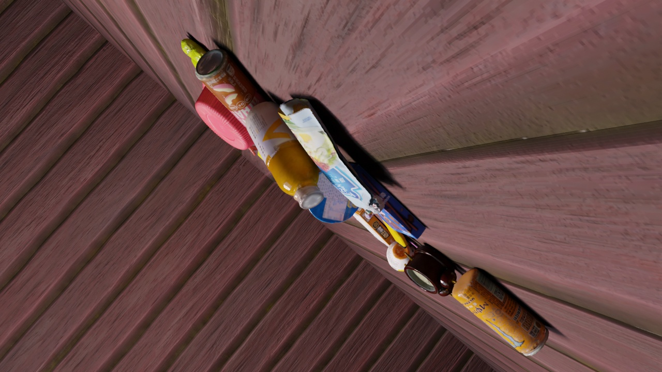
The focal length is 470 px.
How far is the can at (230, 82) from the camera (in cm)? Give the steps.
Edge pixels: (202, 55), (251, 108)
True size ≈ 11.5 cm
Apparent size = √((251 - 202)² + (108 - 55)²) = 72 px
Depth = focal length × true size / apparent size = 470 × 11.5 / 72 = 75.1 cm
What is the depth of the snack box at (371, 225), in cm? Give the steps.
Edge pixels: (357, 210), (392, 242)
True size ≈ 11.1 cm
Apparent size = √((392 - 357)² + (242 - 210)²) = 47 px
Depth = focal length × true size / apparent size = 470 × 11.1 / 47 = 111.0 cm
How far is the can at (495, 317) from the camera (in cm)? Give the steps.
Edge pixels: (459, 277), (542, 347)
True size ≈ 16.8 cm
Apparent size = √((542 - 459)² + (347 - 277)²) = 109 px
Depth = focal length × true size / apparent size = 470 × 16.8 / 109 = 72.4 cm
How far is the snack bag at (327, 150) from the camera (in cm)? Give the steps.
Edge pixels: (288, 100), (374, 213)
True size ≈ 19.6 cm
Apparent size = √((374 - 288)² + (213 - 100)²) = 142 px
Depth = focal length × true size / apparent size = 470 × 19.6 / 142 = 64.9 cm
